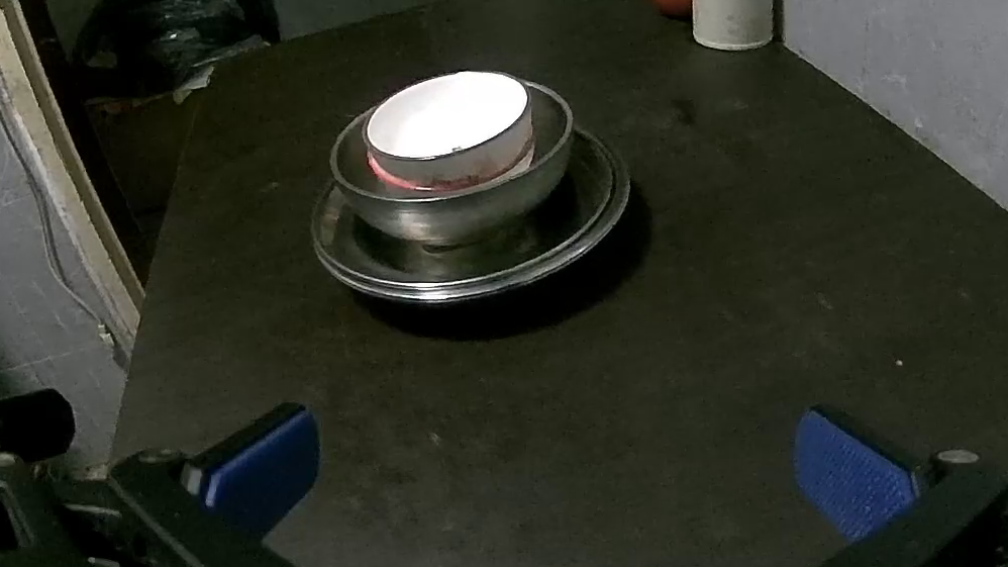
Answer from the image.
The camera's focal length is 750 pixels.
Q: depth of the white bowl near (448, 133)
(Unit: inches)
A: Approx. 14.5 in
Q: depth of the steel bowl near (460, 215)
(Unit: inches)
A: Approx. 13.8 in
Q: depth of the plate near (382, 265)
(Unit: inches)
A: Approx. 14.1 in
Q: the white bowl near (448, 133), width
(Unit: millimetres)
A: Approx. 82 mm
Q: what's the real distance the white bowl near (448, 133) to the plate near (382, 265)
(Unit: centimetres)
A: Approx. 7.2 cm
